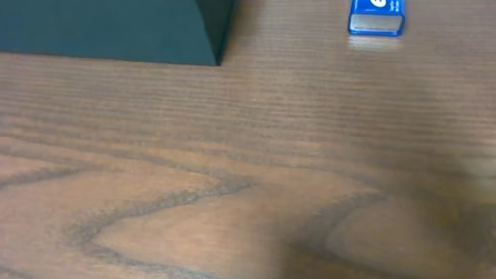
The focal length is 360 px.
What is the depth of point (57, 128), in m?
0.248
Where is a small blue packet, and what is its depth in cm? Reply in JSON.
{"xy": [376, 18], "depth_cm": 25.1}
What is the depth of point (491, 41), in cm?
26.0
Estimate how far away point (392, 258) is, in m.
0.204
